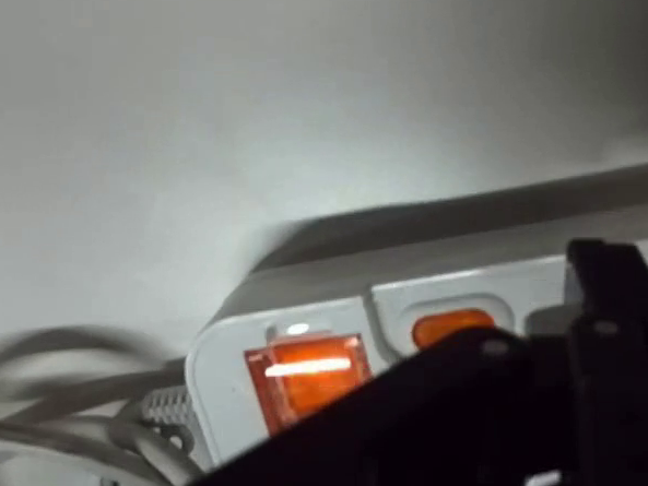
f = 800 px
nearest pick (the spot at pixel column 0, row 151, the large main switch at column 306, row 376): The large main switch at column 306, row 376.
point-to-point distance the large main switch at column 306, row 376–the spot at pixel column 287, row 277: 3.1 centimetres.
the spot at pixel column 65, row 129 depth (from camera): 25.4 centimetres.
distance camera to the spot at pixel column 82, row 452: 25.1 centimetres.
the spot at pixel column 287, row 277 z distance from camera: 23.8 centimetres.
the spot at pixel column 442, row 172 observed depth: 23.2 centimetres.
